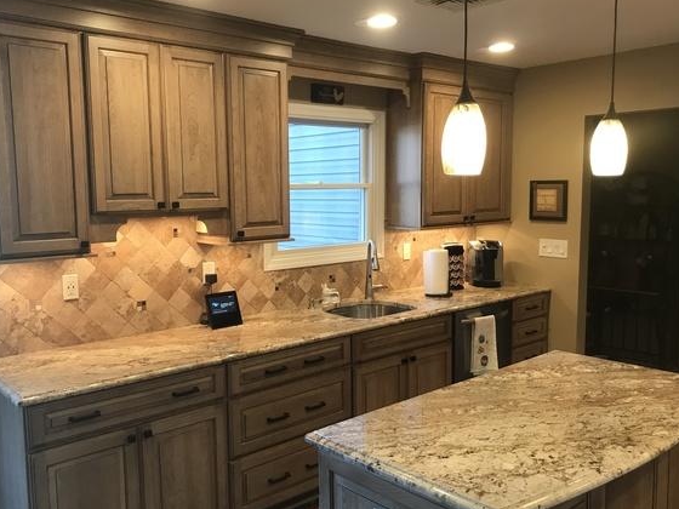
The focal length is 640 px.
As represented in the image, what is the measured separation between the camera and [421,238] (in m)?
4.78

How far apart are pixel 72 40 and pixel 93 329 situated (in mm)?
1337

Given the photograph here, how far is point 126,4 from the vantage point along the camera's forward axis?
2.79m

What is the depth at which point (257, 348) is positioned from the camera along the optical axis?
3.00 meters

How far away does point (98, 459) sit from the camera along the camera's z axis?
251 cm

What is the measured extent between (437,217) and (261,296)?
1389mm

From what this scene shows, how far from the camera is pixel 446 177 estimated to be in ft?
14.6

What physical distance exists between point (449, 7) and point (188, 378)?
2104 millimetres

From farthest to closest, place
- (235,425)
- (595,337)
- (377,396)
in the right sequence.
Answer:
1. (595,337)
2. (377,396)
3. (235,425)

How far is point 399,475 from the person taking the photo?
5.63 feet

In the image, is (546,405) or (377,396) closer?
(546,405)

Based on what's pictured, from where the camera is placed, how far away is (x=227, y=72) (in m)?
3.20

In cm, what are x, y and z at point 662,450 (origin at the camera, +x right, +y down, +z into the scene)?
(94, 57, 189)

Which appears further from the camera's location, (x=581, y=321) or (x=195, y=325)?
(x=581, y=321)

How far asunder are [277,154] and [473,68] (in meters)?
1.81

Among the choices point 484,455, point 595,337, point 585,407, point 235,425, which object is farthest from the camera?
point 595,337

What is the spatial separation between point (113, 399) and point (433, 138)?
8.98 ft

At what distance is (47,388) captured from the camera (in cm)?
239

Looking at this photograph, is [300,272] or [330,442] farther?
[300,272]

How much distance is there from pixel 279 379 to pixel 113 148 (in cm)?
133

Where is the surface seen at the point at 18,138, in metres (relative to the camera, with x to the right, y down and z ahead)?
(-1.30, -0.47, 2.56)

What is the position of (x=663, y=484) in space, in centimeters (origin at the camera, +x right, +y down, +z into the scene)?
(107, 76, 215)

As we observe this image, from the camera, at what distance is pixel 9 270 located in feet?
9.30
